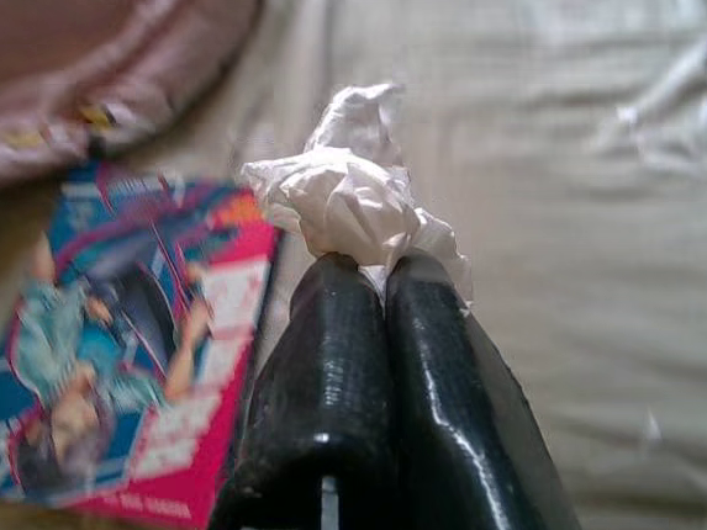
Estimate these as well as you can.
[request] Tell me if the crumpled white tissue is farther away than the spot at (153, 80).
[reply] no
